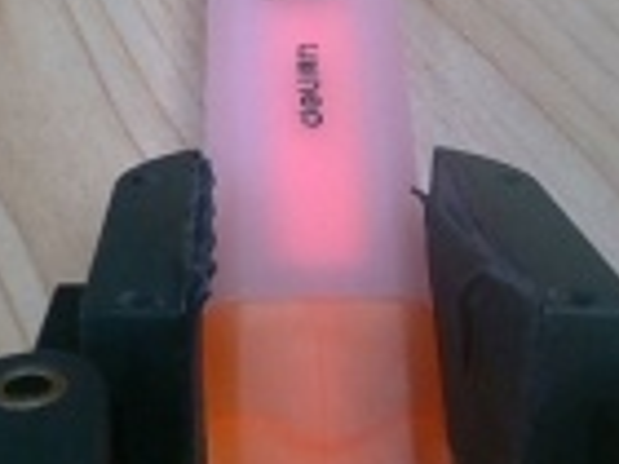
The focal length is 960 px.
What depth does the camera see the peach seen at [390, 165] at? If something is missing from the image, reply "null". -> null
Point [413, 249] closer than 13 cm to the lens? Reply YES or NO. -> YES
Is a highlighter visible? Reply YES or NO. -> YES
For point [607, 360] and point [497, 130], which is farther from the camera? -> Probably point [497, 130].
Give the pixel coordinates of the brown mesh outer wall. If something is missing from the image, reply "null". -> null
